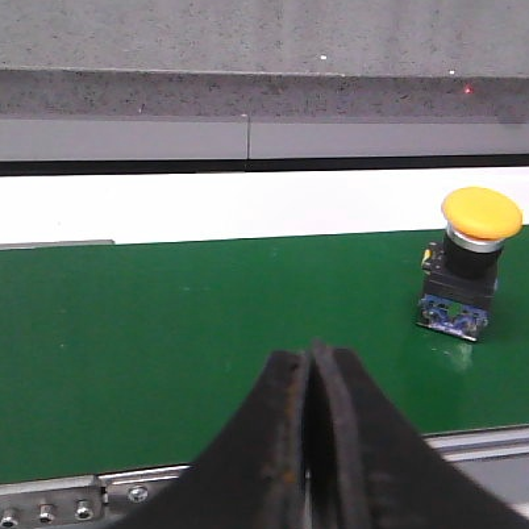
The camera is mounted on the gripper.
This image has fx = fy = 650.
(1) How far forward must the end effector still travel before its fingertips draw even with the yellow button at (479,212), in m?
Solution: 0.210 metres
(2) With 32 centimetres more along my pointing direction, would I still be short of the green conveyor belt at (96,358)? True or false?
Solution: false
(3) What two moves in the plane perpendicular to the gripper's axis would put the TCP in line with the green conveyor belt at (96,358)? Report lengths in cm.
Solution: left by 10.0 centimetres / down by 9.2 centimetres
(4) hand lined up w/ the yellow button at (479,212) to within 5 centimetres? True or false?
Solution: false
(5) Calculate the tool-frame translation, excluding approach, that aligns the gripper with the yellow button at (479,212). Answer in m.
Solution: right by 0.090 metres / down by 0.026 metres
